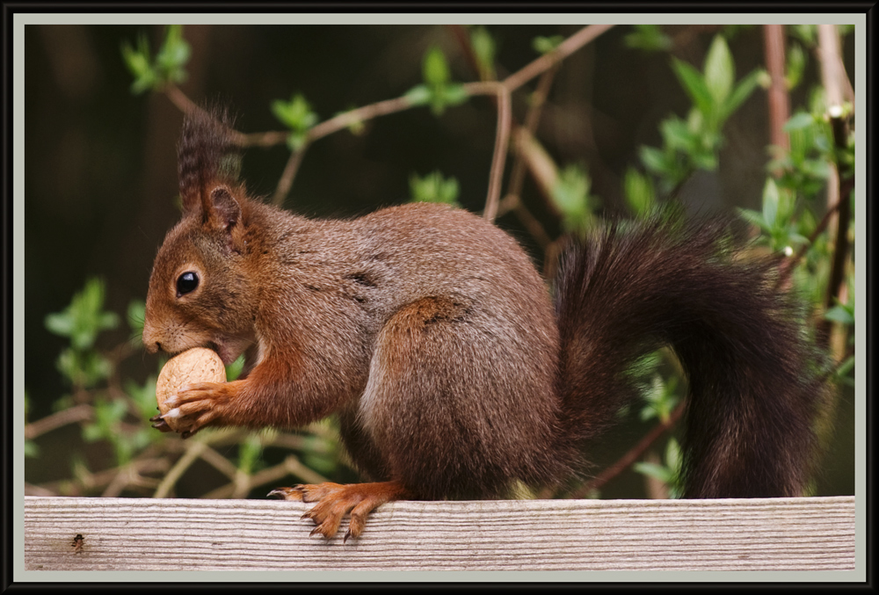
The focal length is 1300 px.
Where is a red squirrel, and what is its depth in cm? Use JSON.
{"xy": [470, 344], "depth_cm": 55.1}
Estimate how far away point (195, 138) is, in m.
0.60
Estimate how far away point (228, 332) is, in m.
0.60
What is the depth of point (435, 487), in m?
0.55
